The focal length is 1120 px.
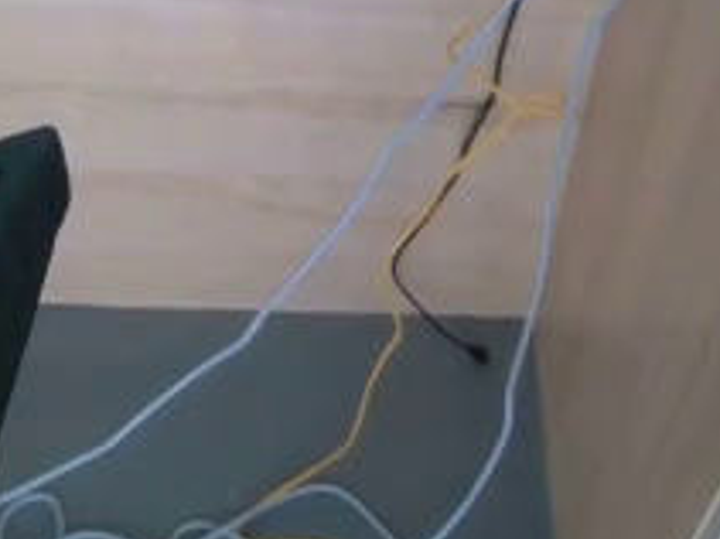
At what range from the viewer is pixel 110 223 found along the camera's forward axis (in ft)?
3.78

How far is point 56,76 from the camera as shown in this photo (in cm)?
101.7

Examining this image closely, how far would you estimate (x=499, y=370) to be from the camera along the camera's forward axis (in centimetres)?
119.6

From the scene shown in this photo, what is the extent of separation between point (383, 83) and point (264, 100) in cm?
10.8

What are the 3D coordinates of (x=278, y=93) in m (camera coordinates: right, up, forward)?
(-0.072, 0.155, 1.026)

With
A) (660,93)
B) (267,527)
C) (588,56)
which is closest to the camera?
(660,93)

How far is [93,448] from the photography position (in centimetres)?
114.6

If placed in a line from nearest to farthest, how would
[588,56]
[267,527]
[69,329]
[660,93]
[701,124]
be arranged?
[701,124]
[660,93]
[588,56]
[267,527]
[69,329]

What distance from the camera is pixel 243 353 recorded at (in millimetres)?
1205

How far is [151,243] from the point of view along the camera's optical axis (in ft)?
3.87

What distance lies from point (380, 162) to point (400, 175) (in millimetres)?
26

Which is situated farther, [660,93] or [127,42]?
[127,42]

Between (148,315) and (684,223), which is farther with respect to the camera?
(148,315)

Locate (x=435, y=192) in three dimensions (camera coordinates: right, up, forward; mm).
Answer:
(73, 72, 1108)

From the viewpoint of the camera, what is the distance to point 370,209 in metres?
1.13

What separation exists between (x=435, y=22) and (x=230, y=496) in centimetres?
48.7

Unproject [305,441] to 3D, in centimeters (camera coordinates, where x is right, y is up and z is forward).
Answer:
(-5.2, -17.0, 114.9)

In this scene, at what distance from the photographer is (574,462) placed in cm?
101.5

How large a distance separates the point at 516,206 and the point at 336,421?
0.915 feet

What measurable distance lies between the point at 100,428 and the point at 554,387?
0.44 m

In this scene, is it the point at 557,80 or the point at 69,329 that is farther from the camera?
the point at 69,329

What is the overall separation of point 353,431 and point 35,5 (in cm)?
50.1

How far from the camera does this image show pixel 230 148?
107.5 cm
